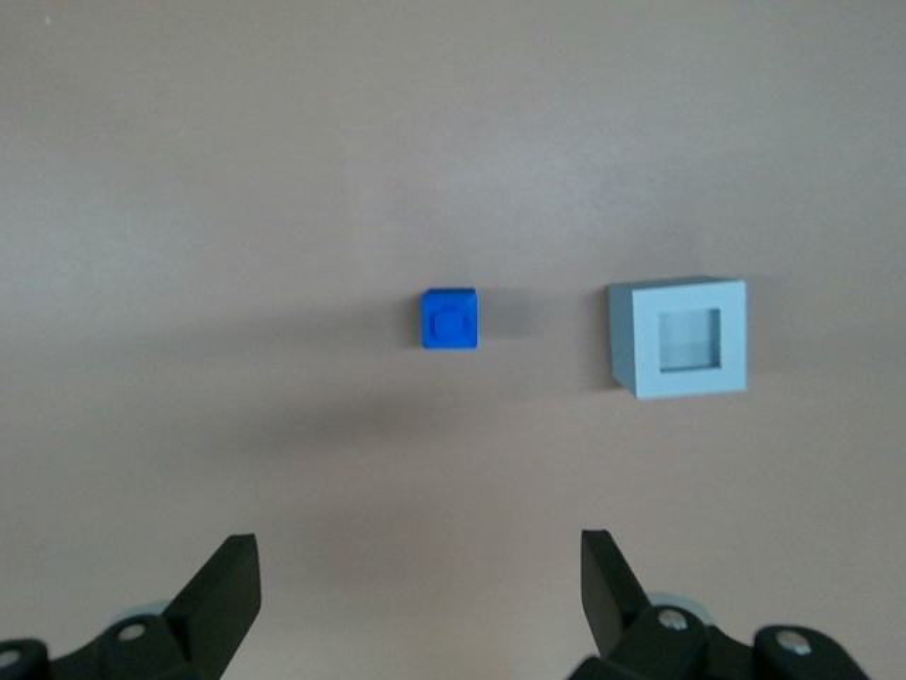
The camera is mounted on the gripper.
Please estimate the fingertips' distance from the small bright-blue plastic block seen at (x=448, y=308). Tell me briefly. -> About 305 millimeters straight-line.
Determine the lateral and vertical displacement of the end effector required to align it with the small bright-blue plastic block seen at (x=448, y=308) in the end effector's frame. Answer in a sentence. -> Go 1 millimeter left and 42 millimeters up.
